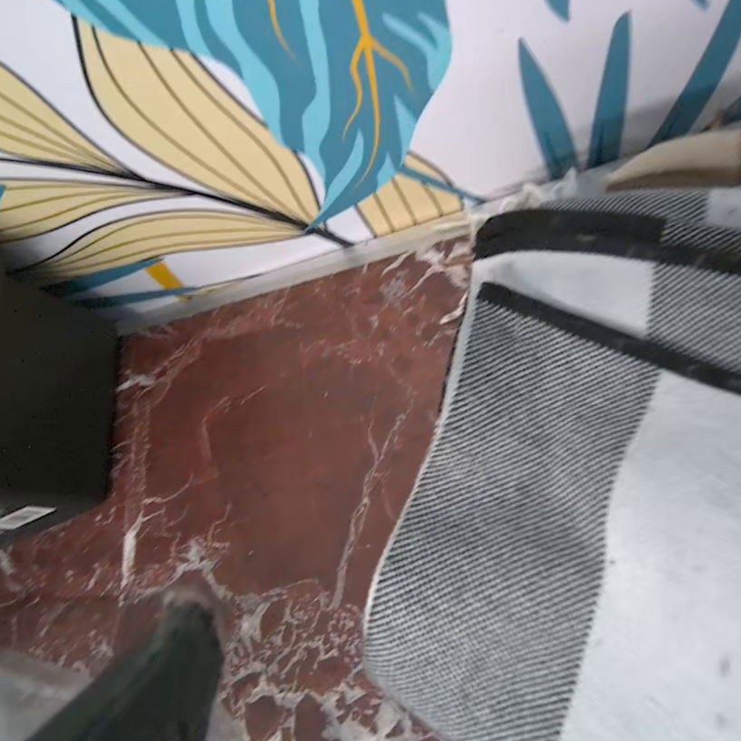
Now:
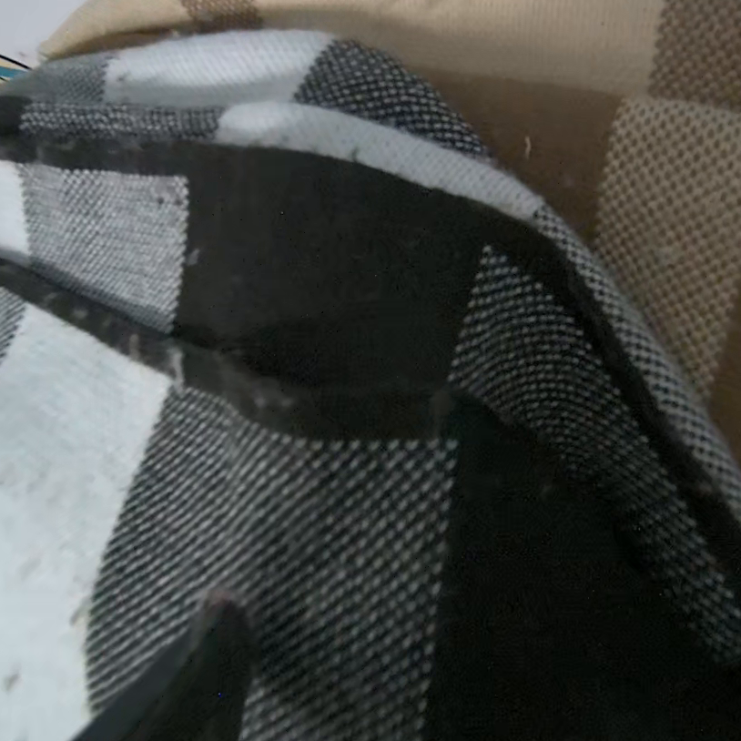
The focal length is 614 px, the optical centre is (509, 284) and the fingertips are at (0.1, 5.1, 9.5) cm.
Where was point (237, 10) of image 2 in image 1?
out of view
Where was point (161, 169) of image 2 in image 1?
out of view
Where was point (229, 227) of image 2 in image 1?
out of view
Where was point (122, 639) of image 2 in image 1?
out of view
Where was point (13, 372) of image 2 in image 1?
[668, 422]
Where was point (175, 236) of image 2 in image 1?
out of view
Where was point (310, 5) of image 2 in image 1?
out of view
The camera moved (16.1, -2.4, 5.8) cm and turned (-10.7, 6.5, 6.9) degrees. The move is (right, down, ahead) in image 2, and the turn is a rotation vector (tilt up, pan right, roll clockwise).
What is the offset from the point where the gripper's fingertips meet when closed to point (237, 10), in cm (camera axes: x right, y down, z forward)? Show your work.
Same point in image 1: out of view, so can't triangulate
Depth ≈ 18.4 cm
Right of the camera ≈ -8.2 cm
Down from the camera ≈ -7.6 cm
From the fingertips = (right, down, depth) - fingertips = (-8.2, -7.6, 18.4) - (0.1, 5.1, 9.5) = (-8.3, -12.7, 8.9) cm
Between the fingers? no
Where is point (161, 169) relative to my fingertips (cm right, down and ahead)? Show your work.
Same point in image 1: out of view, so can't triangulate
Depth ≈ 13.8 cm
Right of the camera ≈ -7.8 cm
Down from the camera ≈ -2.4 cm
From the fingertips = (right, down, depth) - fingertips = (-7.8, -2.4, 13.8) - (0.1, 5.1, 9.5) = (-7.9, -7.5, 4.3) cm
Between the fingers? no
